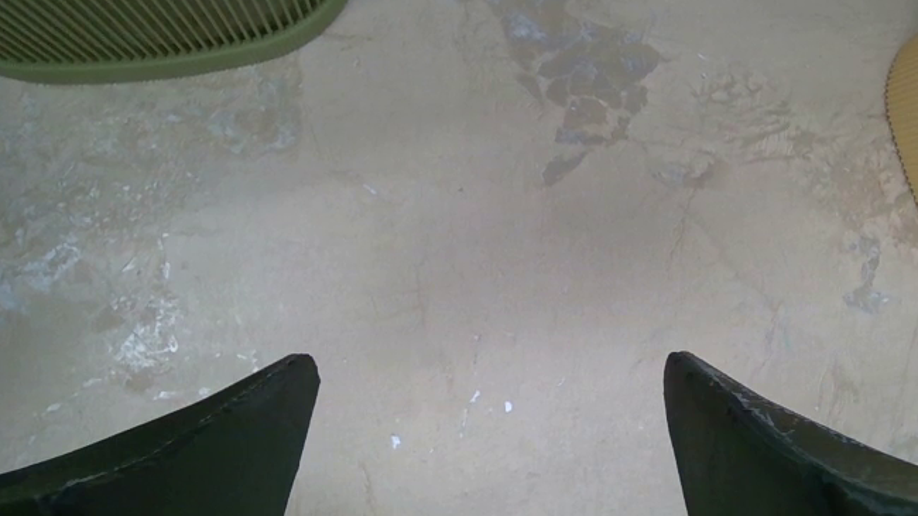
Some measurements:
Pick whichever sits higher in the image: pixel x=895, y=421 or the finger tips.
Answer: The finger tips.
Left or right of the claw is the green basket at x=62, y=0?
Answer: Left.
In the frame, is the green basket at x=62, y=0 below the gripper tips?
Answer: No.
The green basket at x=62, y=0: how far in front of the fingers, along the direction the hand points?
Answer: 168 mm.
